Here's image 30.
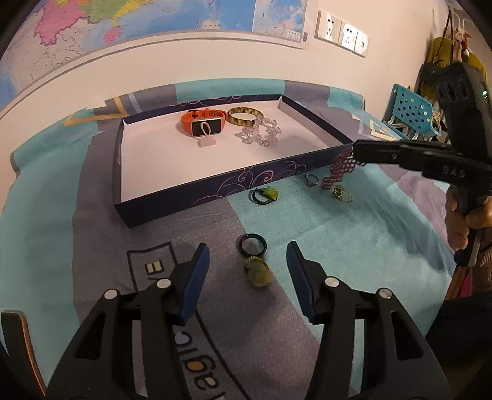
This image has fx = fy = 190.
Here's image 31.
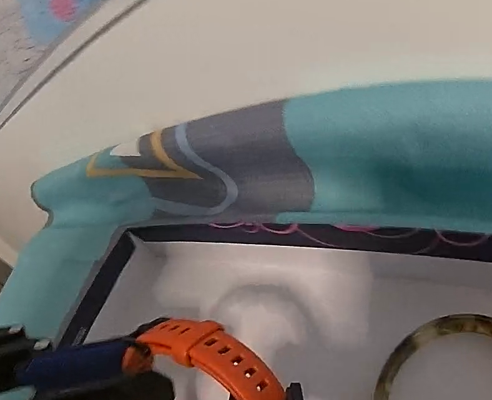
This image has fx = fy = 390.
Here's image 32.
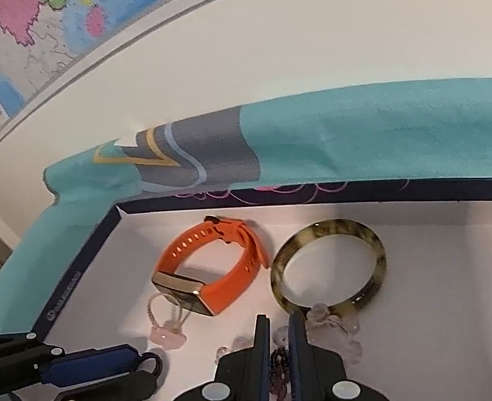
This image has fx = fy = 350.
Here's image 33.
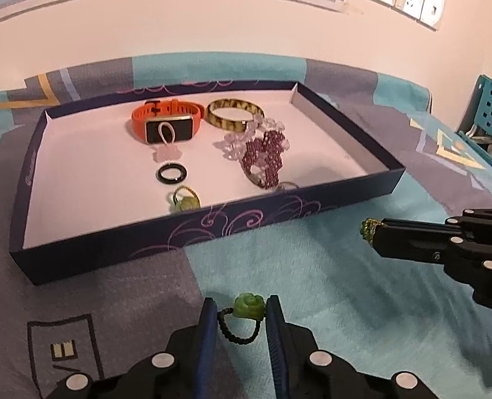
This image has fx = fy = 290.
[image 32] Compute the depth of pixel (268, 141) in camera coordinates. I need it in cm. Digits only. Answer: 27.2
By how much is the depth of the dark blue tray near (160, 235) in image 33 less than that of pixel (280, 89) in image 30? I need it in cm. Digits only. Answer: 24.4
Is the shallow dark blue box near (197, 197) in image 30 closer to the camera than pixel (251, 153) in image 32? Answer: yes
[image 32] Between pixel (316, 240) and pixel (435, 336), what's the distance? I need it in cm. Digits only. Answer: 8.7
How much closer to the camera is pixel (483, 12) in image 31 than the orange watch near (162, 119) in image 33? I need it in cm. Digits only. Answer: 10.0
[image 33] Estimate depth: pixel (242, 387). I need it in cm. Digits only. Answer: 11.3
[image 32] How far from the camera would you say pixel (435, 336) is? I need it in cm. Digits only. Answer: 12.3
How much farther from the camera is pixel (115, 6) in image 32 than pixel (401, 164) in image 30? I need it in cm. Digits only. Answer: 14.6
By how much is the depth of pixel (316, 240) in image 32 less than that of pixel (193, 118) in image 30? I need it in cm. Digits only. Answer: 8.0
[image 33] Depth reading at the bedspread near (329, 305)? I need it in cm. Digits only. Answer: 15.4
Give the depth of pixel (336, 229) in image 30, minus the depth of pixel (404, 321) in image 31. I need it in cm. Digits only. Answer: 3.8
